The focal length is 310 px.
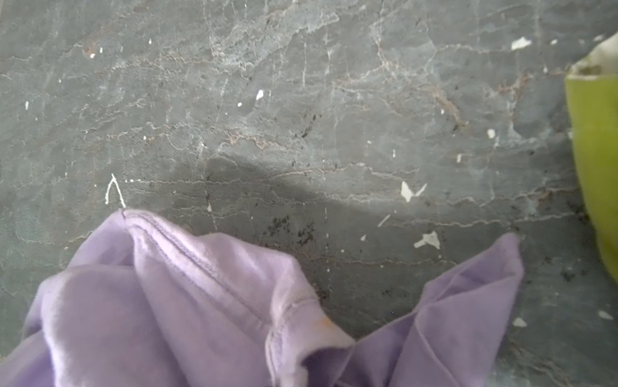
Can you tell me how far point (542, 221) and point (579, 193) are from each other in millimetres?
16

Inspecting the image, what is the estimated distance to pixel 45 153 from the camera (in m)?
0.317

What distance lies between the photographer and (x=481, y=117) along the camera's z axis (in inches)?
5.98

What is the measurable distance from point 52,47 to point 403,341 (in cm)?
44.4

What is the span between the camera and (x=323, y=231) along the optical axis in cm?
17.3

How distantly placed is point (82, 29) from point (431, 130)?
0.356m

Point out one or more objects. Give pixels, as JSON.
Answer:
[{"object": "cloth", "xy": [172, 356]}]

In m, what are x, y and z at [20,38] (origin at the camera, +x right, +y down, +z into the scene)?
(-0.362, -0.182, 0.387)

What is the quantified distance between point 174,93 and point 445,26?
189 millimetres

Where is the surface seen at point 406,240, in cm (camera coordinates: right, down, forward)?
(4.7, 2.2, 15.5)

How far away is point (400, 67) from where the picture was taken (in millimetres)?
172

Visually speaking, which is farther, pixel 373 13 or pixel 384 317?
pixel 373 13

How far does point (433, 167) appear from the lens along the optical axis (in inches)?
6.14

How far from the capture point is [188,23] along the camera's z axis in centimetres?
25.0

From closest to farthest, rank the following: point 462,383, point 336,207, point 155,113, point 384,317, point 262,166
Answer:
point 462,383 < point 384,317 < point 336,207 < point 262,166 < point 155,113

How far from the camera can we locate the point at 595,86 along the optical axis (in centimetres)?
10.9

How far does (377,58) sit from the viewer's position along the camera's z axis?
17.8cm

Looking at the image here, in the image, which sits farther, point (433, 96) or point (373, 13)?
point (373, 13)
